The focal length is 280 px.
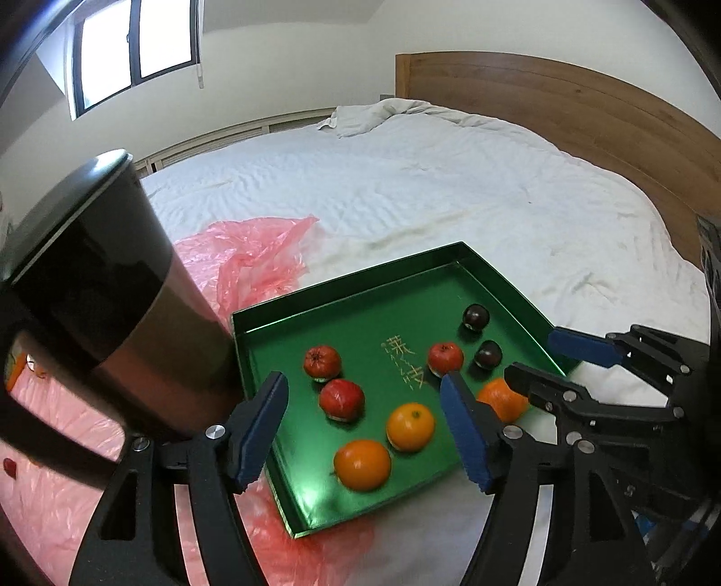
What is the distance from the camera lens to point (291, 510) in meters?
0.15

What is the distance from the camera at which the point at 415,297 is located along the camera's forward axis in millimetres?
318

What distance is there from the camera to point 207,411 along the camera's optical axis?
0.611 feet

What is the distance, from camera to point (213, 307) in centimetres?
29.0

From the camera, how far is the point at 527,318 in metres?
0.27

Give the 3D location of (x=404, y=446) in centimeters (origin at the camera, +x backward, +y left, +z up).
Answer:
(-18.0, -3.1, -10.3)

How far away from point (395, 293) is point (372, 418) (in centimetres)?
15.4

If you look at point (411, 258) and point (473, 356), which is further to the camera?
point (411, 258)

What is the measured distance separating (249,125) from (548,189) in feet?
5.70

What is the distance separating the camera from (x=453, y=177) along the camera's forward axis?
0.57 metres

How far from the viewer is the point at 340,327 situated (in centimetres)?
28.8

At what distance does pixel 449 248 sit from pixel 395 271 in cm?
8.3

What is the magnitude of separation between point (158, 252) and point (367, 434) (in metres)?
0.20

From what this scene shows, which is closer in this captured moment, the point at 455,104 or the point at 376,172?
the point at 376,172

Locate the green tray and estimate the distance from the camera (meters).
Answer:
(315, 488), 0.173 meters

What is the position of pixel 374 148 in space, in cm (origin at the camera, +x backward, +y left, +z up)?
(-77.7, -4.2, 49.4)

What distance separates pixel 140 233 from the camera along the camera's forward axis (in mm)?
110
